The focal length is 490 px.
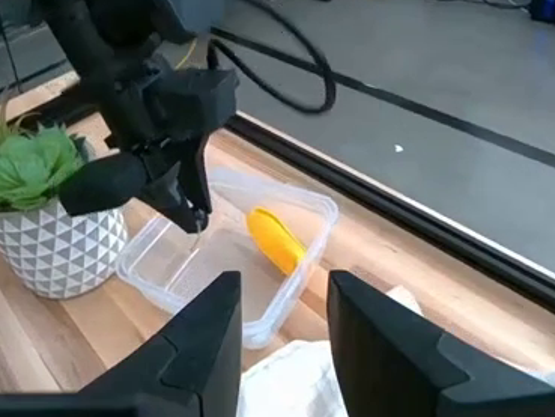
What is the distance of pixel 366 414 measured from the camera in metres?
0.083

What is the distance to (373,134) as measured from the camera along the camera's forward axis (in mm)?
2125

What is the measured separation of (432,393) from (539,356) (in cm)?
42.2

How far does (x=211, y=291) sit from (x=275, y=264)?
400 mm

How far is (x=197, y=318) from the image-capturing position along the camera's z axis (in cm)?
7.9

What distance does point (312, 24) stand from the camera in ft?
9.777

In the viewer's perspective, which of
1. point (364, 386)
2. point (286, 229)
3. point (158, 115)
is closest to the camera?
point (364, 386)

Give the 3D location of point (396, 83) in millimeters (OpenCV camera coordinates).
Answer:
(572, -608, 2415)

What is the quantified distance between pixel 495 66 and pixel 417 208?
7.274 feet

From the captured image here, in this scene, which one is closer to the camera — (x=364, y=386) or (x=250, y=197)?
(x=364, y=386)

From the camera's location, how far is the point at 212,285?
0.097 metres

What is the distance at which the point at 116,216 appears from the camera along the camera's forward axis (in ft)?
1.682

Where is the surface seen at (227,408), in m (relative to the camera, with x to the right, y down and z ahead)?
(-0.008, 0.033, 0.080)

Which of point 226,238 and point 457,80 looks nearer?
point 226,238

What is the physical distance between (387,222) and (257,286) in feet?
0.532

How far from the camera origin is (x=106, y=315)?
48.5 cm

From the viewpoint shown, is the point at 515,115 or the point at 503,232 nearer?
the point at 503,232

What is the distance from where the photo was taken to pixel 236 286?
0.095m

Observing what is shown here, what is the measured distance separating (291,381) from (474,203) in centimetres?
155.0

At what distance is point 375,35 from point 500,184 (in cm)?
135.2

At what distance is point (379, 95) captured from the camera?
92.20 inches

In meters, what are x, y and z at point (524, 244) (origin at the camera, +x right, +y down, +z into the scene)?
(0.791, 0.117, 1.625)

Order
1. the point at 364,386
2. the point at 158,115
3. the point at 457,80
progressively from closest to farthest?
the point at 364,386, the point at 158,115, the point at 457,80
